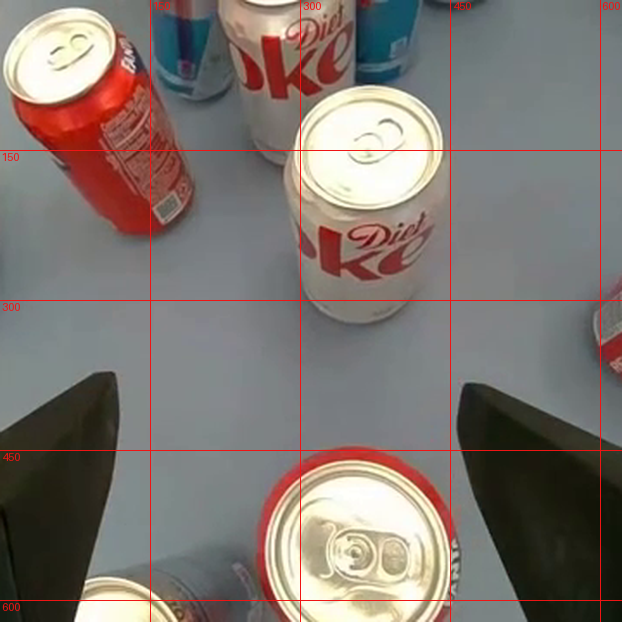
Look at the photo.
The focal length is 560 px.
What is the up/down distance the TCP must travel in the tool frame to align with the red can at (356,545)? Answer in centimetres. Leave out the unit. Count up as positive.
-6.7

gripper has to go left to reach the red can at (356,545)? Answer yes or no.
no

